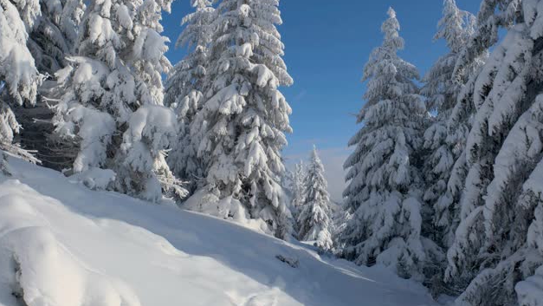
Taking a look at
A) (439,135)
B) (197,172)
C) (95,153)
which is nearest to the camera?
(95,153)

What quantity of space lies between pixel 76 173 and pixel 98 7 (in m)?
5.98

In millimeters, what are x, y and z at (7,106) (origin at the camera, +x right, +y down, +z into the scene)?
(-6454, -1142, 9172)

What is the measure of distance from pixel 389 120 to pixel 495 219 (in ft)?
32.0

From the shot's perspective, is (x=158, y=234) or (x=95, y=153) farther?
(x=95, y=153)

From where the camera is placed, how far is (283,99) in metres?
15.5

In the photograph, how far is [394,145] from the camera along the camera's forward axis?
52.1ft

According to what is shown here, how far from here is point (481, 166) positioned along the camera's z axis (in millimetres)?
7870

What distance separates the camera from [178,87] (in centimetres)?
2209

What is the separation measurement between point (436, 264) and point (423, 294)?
2.80 metres

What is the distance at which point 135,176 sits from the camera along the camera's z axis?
518 inches

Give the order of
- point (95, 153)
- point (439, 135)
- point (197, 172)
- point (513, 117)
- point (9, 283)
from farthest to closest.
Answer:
1. point (197, 172)
2. point (439, 135)
3. point (95, 153)
4. point (513, 117)
5. point (9, 283)

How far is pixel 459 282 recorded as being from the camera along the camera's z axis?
10.4m

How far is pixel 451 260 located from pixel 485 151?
2.38 metres

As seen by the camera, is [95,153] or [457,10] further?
[457,10]

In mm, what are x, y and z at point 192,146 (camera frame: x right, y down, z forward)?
(-4174, -320, 19864)

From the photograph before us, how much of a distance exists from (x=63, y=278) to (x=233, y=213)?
34.9 ft

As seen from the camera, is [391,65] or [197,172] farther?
[197,172]

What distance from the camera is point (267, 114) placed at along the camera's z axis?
15.9 metres

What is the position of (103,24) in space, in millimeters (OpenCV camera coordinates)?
(-5680, -4332, 12691)

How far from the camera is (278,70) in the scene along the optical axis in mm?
16395

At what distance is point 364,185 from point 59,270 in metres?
14.5

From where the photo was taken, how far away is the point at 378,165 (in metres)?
16.0
